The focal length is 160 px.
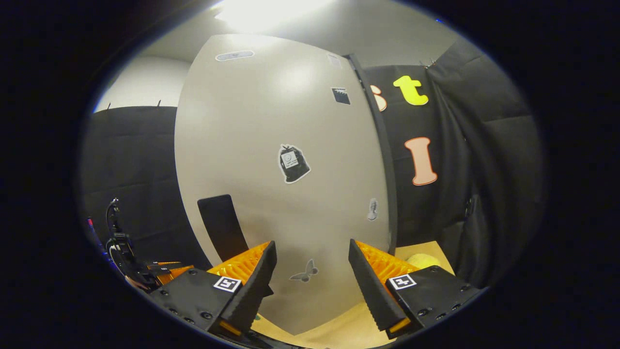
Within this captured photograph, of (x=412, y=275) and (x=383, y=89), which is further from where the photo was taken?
(x=383, y=89)

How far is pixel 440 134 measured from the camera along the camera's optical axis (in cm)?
71.4

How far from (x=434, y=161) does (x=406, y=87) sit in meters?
0.609

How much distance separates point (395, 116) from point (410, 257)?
887 mm

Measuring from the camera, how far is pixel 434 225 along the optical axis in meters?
0.724

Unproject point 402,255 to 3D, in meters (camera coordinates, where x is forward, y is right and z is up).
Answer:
(0.623, 0.480, -0.466)

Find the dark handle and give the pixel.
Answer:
[220,225]

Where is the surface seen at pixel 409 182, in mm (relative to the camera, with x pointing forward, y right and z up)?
(784, 572, -34)

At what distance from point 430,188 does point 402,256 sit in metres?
0.478

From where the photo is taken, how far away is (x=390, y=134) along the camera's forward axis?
0.807 m

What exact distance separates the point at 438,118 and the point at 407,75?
44.4 cm

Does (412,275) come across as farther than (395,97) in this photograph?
No

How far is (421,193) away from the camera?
76.0cm

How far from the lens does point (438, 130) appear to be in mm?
719

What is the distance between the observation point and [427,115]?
73.7 cm

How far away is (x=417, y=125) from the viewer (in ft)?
2.498

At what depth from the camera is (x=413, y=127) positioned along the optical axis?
76.9 cm
